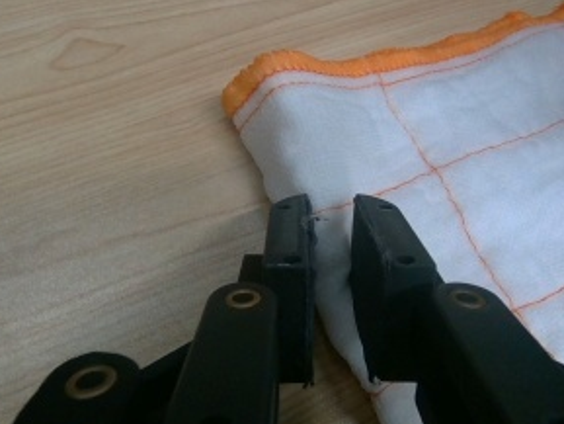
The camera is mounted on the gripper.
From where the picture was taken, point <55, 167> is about 11.2 centimetres away.
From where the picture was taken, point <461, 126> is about 12.6 centimetres away.
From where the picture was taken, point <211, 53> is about 13.6 centimetres away.
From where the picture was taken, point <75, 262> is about 10.2 centimetres away.
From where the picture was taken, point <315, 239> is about 9.3 centimetres away.
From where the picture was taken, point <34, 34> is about 12.9 centimetres away.
